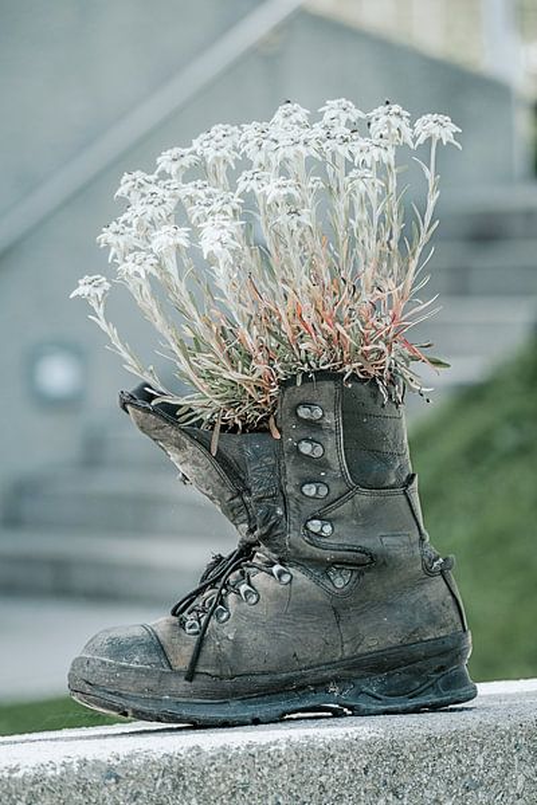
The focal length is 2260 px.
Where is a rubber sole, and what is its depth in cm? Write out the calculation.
Pixel: (304, 698)
Opposite edges: (74, 698), (469, 682)
Apparent size = sqrt((469 - 74)^2 + (698 - 682)^2) = 395 px
True size: about 29.8 cm
Distance = focal length * true size / apparent size = 2260 * 29.8 / 395 = 170.5 cm
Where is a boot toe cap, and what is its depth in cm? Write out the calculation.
Pixel: (128, 647)
Opposite edges: (86, 643), (164, 652)
Apparent size = sqrt((164 - 86)^2 + (652 - 643)^2) = 79 px
True size: about 5.9 cm
Distance = focal length * true size / apparent size = 2260 * 5.9 / 79 = 168.8 cm
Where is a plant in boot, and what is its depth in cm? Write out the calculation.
Pixel: (285, 427)
Opposite edges: (285, 105), (290, 711)
Apparent size = sqrt((290 - 285)^2 + (711 - 105)^2) = 606 px
True size: about 46.0 cm
Distance = focal length * true size / apparent size = 2260 * 46.0 / 606 = 171.6 cm
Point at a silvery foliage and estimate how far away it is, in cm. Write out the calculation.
Pixel: (277, 256)
Opposite edges: (118, 353), (457, 144)
Apparent size = sqrt((457 - 118)^2 + (353 - 144)^2) = 398 px
True size: about 30.4 cm
Distance = focal length * true size / apparent size = 2260 * 30.4 / 398 = 172.6 cm
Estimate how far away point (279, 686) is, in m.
1.698
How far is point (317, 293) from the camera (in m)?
1.696
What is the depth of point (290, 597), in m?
1.704
